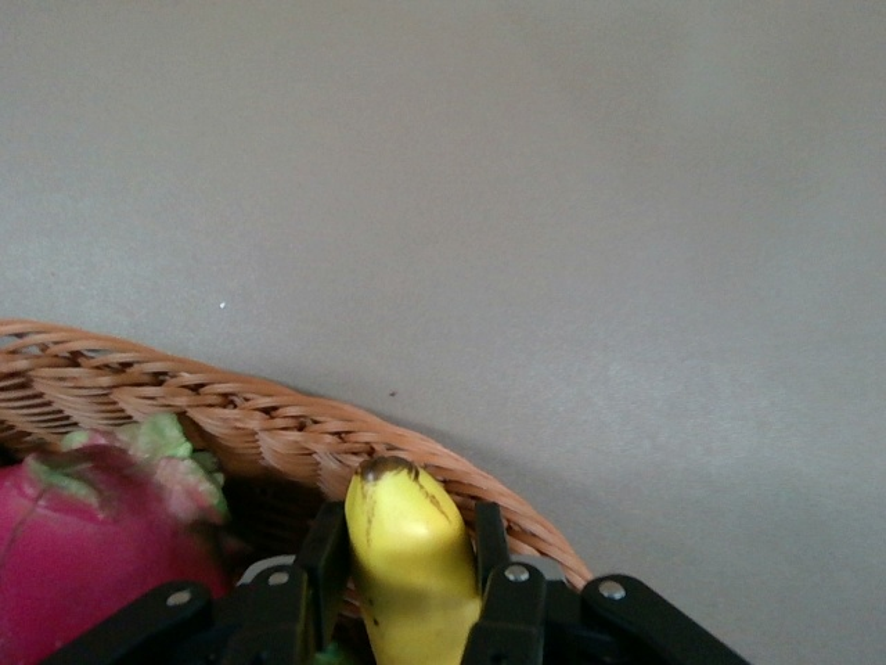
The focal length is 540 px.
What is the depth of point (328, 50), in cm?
25.1
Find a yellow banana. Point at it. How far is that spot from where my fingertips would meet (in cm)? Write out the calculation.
Where the fingertips would meet: at (411, 529), depth ≈ 16.4 cm
Yellow banana: at (411, 554), depth ≈ 12.9 cm
Ahead = object depth − fingertip depth = 12.9 − 16.4 = -3.5 cm
Right of the fingertips ≈ 0.2 cm
Down from the fingertips ≈ -0.7 cm
Straight-line distance = √(ahead² + right² + down²) = √((-3.5)² + 0.2² + (-0.7)²) = 3.6 cm
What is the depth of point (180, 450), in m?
0.151
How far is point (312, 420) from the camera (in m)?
0.154
